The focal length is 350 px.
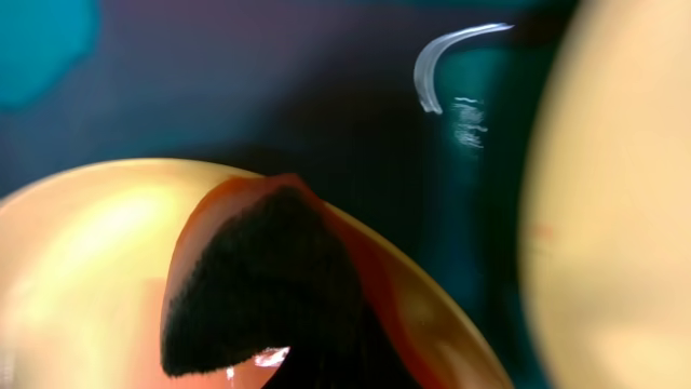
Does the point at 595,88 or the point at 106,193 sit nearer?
the point at 595,88

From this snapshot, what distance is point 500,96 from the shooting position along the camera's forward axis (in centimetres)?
9.2

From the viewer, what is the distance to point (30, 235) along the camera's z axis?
0.368ft

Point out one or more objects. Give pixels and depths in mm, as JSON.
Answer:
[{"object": "black sponge", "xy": [260, 282], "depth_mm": 74}, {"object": "plate", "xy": [87, 249], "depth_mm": 112}]

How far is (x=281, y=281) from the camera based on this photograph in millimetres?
73

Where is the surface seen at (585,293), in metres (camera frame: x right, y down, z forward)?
(0.066, 0.027, 0.094)

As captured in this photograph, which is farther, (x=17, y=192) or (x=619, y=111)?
(x=17, y=192)

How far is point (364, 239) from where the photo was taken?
10.1cm

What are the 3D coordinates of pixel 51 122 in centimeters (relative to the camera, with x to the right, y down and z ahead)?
(-9.3, -2.3, 11.1)

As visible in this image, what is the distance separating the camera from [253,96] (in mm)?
101

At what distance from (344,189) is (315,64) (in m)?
0.04

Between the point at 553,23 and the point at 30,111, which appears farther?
the point at 30,111

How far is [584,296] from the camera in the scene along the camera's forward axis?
0.308 ft

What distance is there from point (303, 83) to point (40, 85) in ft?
0.28

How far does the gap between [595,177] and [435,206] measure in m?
0.04

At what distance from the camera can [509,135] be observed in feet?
0.30

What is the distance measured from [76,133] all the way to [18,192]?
0.099 feet

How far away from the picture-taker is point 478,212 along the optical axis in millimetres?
97
